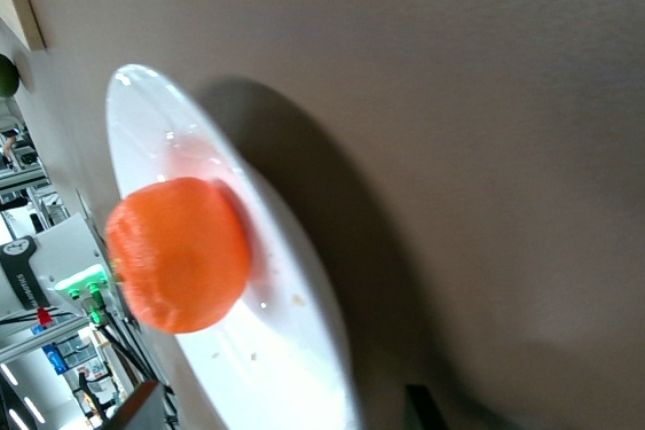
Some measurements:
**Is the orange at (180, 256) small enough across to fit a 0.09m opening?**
yes

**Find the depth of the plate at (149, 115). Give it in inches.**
about 7.6in

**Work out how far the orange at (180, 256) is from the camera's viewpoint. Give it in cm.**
about 18.4cm

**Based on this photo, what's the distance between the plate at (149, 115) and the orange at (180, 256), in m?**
about 0.064m

